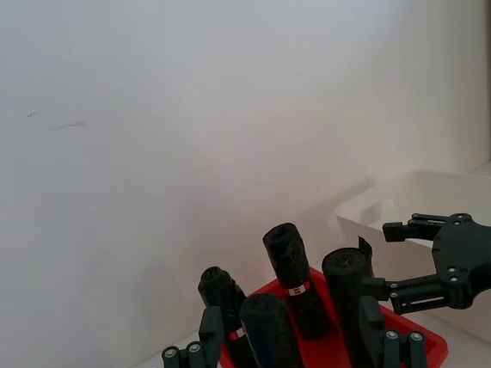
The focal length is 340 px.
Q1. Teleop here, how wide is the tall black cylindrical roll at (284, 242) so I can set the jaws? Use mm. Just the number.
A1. 38

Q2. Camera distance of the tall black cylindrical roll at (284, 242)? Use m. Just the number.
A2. 0.39

